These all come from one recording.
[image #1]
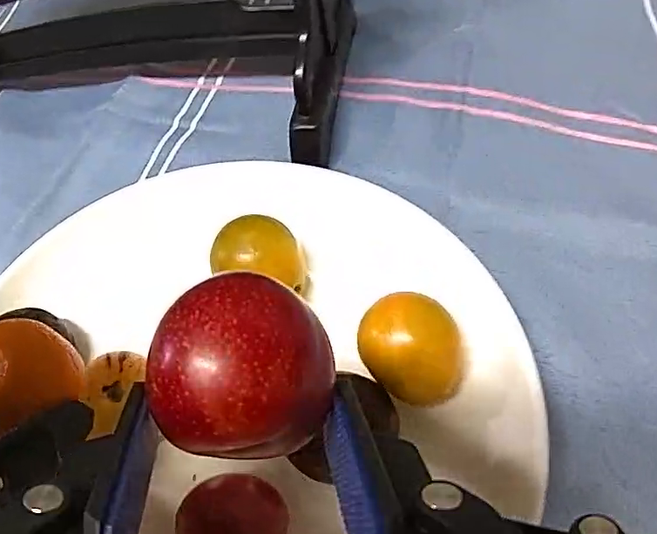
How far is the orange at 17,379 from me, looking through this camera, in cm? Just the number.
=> 13.5
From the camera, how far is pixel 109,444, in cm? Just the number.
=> 8.8
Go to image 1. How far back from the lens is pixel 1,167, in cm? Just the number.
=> 31.9
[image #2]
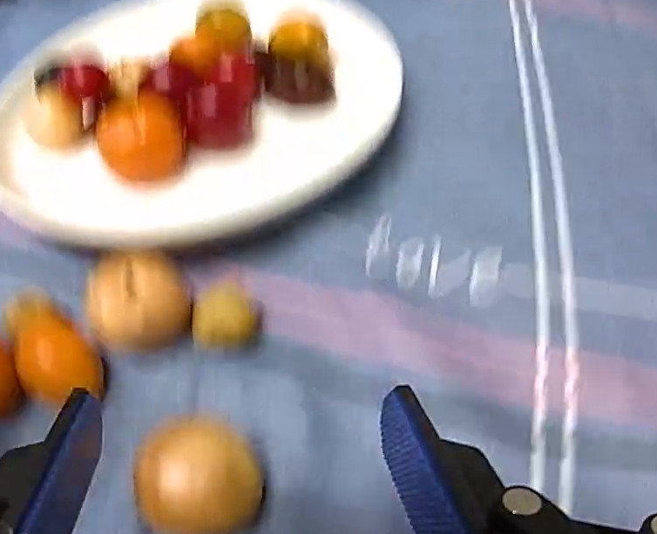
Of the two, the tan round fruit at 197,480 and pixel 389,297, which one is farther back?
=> pixel 389,297
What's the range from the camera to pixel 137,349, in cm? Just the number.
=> 20.6
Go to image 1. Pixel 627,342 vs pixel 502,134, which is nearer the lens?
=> pixel 627,342
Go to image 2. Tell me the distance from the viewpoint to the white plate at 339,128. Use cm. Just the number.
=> 29.0
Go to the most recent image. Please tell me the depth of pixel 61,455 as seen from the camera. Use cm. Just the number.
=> 8.3
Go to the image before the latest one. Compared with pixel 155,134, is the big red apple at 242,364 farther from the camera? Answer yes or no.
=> No.
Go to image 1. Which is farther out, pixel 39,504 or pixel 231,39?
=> pixel 231,39
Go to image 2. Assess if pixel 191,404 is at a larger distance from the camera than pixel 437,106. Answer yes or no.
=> No.
